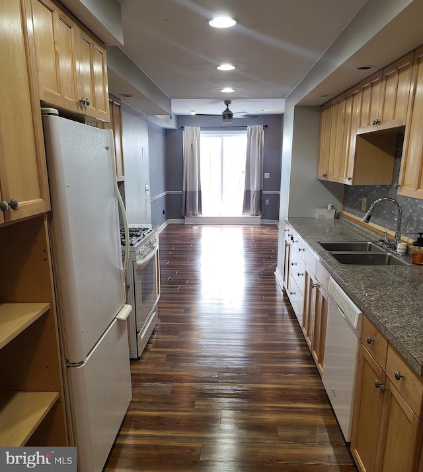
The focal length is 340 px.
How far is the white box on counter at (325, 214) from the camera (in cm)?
399.8
